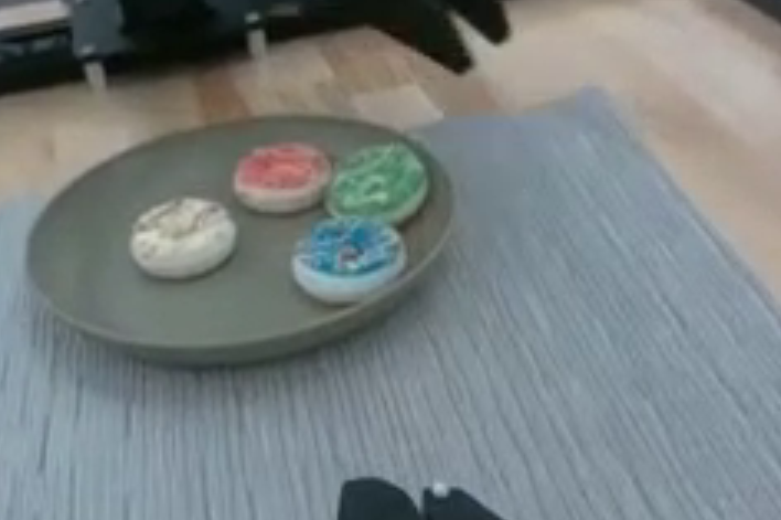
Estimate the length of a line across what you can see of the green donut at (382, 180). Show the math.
True size ≈ 4.6 cm
Edge pixels: (332, 183), (428, 183)
Apparent size = 428 - 332 = 96 px
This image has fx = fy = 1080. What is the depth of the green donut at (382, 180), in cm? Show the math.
Distance = focal length × true size / apparent size = 1080 × 4.6 / 96 = 51.8 cm
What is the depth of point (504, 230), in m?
0.501
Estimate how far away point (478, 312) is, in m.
0.453
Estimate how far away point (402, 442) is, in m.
0.394
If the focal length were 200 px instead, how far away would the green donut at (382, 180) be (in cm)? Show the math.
Distance = focal length × true size / apparent size = 200 × 4.6 / 96 = 9.6 cm
